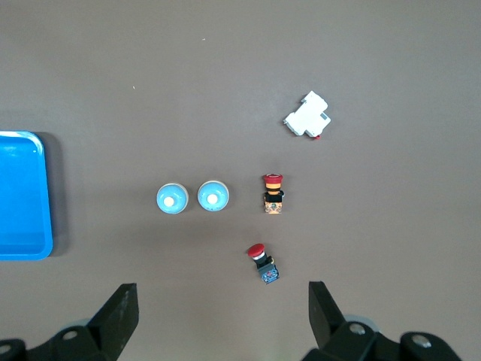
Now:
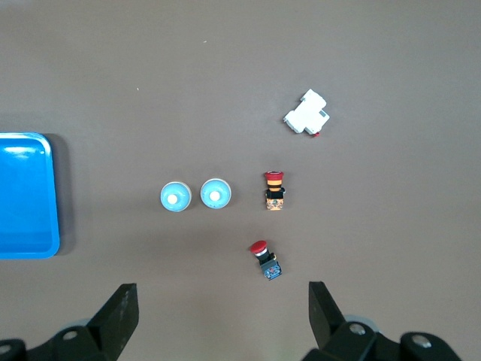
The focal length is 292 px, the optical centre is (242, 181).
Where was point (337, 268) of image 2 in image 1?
[335, 271]
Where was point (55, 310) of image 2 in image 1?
[49, 312]
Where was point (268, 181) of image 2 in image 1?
[267, 184]
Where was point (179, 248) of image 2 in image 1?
[176, 250]
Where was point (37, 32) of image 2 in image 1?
[27, 26]
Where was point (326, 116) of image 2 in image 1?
[327, 118]
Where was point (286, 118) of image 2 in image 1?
[286, 120]
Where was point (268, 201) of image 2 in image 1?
[267, 204]
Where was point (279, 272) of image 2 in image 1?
[276, 276]
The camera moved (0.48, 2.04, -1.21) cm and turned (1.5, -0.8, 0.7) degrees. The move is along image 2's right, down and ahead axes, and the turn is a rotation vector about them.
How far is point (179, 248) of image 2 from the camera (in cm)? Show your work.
In image 1: (176, 250)
Lens distortion: small
With the camera's turn undone = (176, 250) rotated by (-1.5, 0.8, -0.7) degrees = (181, 259)
Parallax in y = 259 − 248 = 11 px
Pixels from centre = 259 − 181 = 78 px
Depth = (focal length × move down − pixels from centre × move ahead) ÷ parallax = (292 × 2.04 − 78 × (-1.21)) ÷ 11 = (595.68 − (-94.38)) ÷ 11 = 690.06 ÷ 11 = 62.7 cm
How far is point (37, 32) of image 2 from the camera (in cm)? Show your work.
In image 1: (27, 26)
Lens distortion: small
With the camera's turn undone = (27, 26) rotated by (-1.5, 0.8, -0.7) degrees = (34, 40)
Parallax in y = 40 − 32 = 8 px, too small to triangulate
Depth ≈ 58.5 cm
